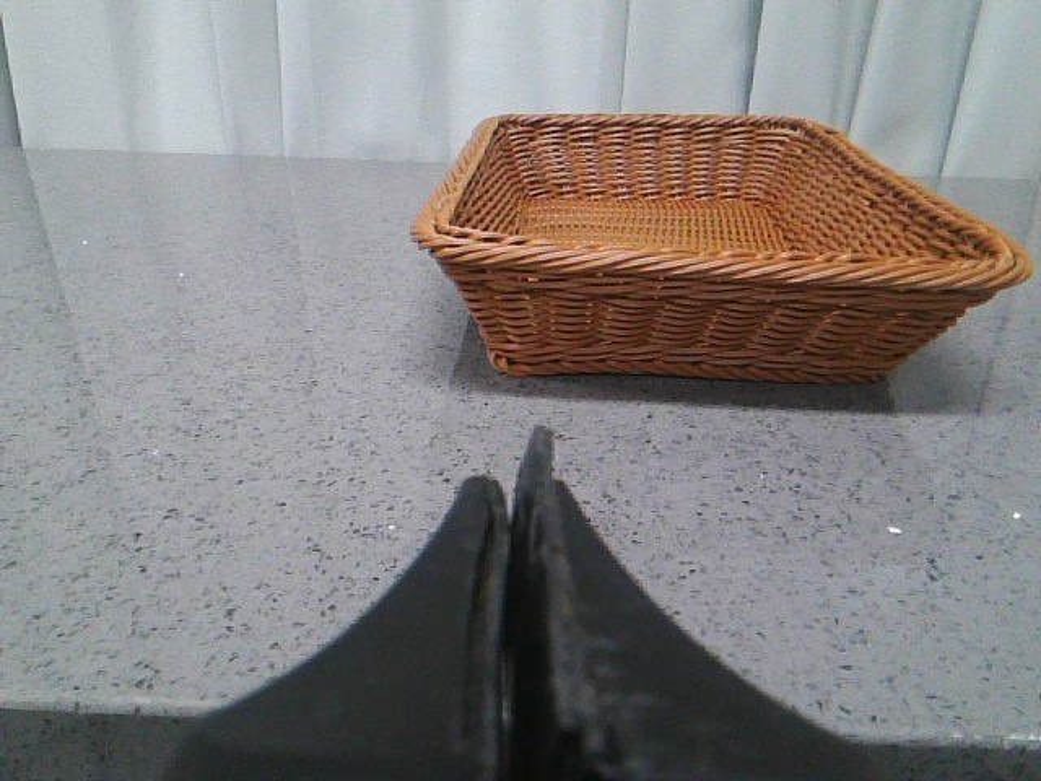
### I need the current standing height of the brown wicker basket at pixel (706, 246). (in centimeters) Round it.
7

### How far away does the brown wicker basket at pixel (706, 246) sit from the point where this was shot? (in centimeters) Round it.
50

